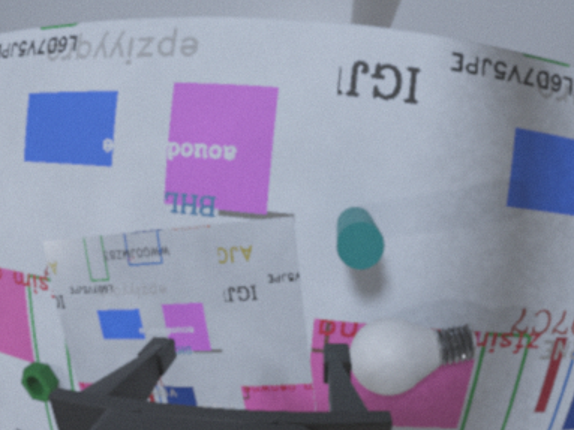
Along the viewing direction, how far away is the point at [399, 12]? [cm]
Somewhere near 107 cm.
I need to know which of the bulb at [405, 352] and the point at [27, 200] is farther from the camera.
The farther one is the point at [27, 200].
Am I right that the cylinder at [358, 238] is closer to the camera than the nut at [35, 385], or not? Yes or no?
Yes
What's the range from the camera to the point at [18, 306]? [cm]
33 cm.
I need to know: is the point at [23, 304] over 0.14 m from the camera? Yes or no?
Yes
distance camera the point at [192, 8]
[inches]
About 45 in.
